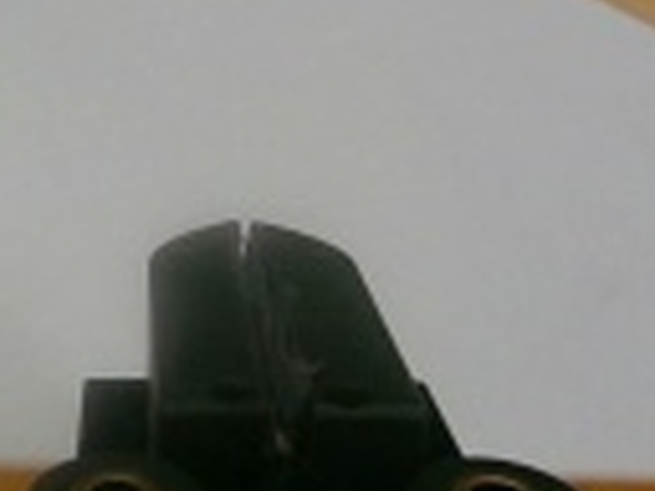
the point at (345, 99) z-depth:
35 cm
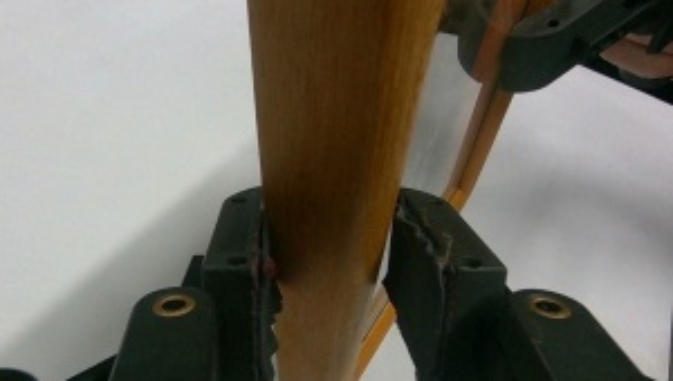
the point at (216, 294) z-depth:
7 cm
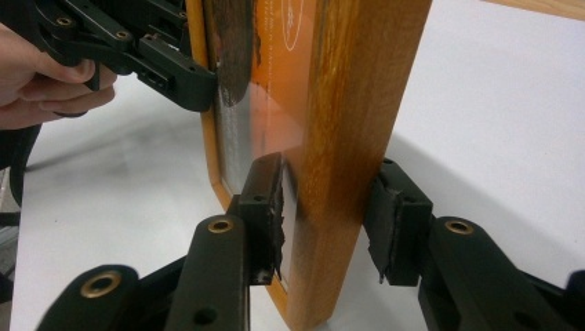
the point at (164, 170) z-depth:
25 cm
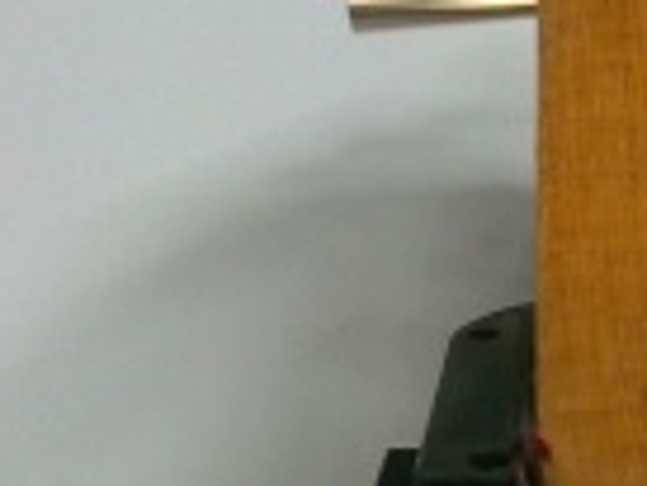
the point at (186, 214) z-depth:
26 cm
